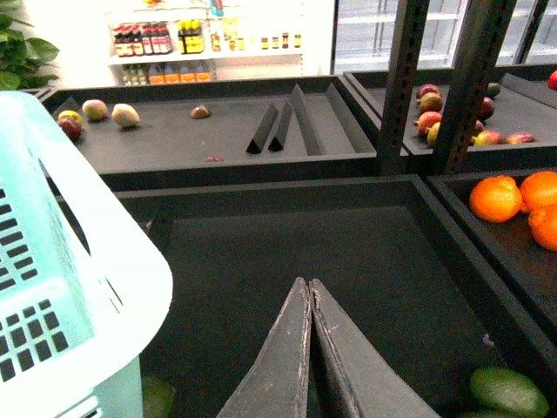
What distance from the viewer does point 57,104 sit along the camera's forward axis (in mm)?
1355

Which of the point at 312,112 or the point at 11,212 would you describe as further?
the point at 312,112

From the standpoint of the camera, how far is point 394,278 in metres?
0.641

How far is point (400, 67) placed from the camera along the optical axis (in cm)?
66.8

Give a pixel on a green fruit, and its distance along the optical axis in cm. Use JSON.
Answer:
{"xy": [509, 390], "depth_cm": 41.9}

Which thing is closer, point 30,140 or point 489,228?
point 30,140

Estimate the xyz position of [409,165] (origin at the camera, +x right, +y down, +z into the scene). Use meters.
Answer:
(0.333, -0.121, 0.881)

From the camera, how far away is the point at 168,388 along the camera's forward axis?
44.0cm

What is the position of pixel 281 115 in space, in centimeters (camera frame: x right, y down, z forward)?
(0.9, -34.5, 122.0)

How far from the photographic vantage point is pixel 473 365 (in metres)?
0.498

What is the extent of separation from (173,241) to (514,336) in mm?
618

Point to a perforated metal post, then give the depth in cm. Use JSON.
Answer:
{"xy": [401, 78], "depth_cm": 68.3}

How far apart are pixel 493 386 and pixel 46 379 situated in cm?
49.4

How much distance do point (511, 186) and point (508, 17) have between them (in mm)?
324

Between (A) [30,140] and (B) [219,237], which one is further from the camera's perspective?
(B) [219,237]

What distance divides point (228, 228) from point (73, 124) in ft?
2.530

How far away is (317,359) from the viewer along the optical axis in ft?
0.287

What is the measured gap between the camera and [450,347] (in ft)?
1.713

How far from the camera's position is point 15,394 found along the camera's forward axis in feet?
0.348
